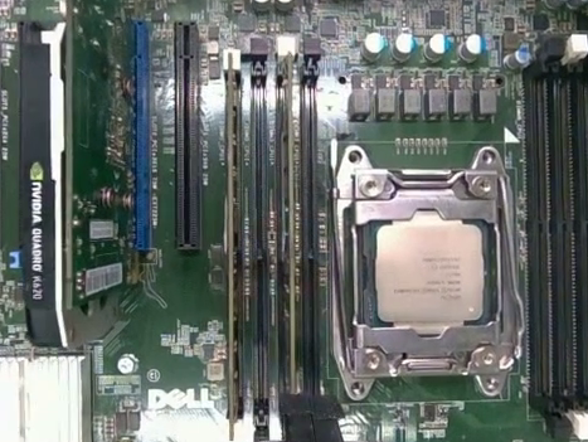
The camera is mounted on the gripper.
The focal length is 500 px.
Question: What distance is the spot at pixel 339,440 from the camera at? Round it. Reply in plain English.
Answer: About 0.13 m from the camera.

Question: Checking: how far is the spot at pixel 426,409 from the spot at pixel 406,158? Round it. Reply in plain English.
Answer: Best guess: 0.10 m.

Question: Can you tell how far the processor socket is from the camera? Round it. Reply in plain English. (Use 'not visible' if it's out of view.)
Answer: That's 0.20 m.

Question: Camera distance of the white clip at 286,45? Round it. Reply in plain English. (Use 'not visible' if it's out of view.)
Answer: The white clip at 286,45 sits about 0.19 m away.

